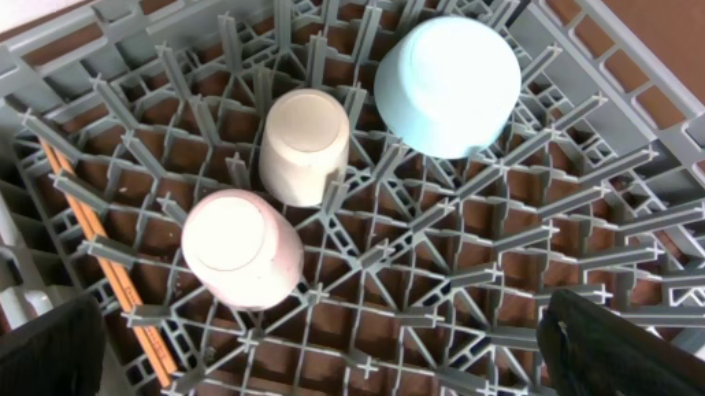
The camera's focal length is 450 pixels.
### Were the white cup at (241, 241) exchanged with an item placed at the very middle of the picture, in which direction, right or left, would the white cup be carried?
right

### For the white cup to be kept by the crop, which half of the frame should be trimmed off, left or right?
right

